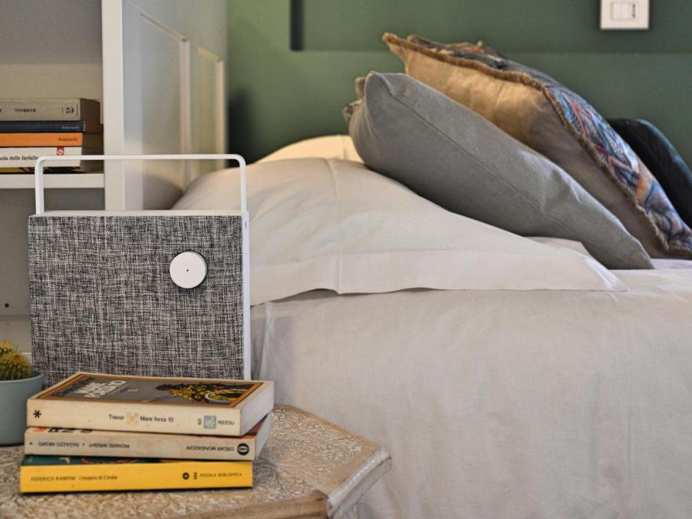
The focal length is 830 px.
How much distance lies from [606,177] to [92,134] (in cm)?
83

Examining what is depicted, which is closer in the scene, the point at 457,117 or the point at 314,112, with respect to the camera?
the point at 457,117

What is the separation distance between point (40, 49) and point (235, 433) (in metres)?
0.89

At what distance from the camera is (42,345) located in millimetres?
923

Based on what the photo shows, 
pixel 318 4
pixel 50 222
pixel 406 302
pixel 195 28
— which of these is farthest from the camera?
pixel 318 4

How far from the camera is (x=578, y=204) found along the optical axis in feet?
4.21

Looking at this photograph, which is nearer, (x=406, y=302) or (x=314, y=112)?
(x=406, y=302)

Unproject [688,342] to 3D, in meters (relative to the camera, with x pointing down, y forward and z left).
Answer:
(0.10, 1.03, -0.42)

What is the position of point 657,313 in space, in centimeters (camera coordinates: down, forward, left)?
(7, 106, -39)

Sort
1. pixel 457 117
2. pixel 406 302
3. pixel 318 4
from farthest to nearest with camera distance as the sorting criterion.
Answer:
pixel 318 4, pixel 457 117, pixel 406 302

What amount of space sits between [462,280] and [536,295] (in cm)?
10

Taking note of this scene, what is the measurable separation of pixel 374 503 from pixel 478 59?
99 cm

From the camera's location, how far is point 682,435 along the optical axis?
1.01 meters

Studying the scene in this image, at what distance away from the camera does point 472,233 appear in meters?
1.15

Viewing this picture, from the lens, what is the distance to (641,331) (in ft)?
3.41

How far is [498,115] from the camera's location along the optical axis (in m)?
1.48

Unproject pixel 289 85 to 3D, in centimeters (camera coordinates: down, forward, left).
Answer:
(-51, 246, 17)

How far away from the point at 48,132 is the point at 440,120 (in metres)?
0.57

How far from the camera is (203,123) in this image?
1.94 metres

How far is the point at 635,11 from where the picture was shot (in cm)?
247

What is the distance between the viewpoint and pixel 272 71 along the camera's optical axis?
2.45m

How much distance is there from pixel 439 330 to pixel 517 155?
365 mm

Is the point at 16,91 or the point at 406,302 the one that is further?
the point at 16,91
